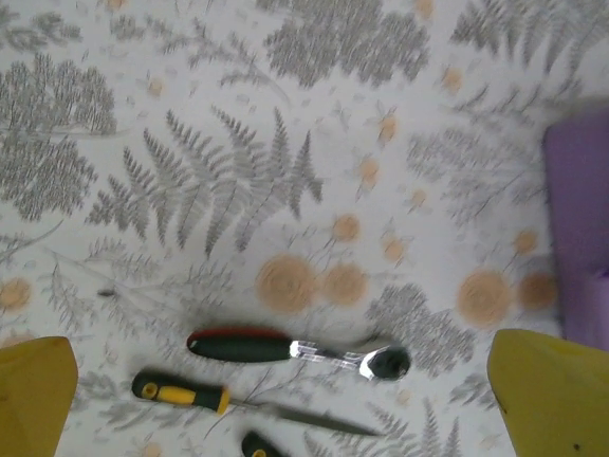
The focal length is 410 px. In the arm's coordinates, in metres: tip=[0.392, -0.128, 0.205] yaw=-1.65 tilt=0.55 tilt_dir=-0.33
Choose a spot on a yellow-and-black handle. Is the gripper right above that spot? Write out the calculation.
Yellow-and-black handle: pixel (151, 385)
Where the gripper would land: (238, 278)
Gap right in the picture ≈ -0.055 m
Gap up in the picture ≈ -0.064 m
Picture right, in the arm's axes = (cos(yaw), sin(yaw)) = (cos(-1.65), sin(-1.65)) = (-0.079, -0.997)
Picture up, in the arm's axes = (-sin(yaw), cos(yaw)) = (0.997, -0.079)
Move = gap right × picture right + gap up × picture up = -0.055 × (-0.079, -0.997) + (-0.064) × (0.997, -0.079) = (-0.059, 0.060) m
Goal = tip + move = (0.392, -0.128) + (-0.059, 0.060) = (0.333, -0.068) m
Length of the move = √((-0.059)² + 0.060²) = 0.084 m
Lined up (within 0.02 m)? 0.084 ≥ 0.02, so no
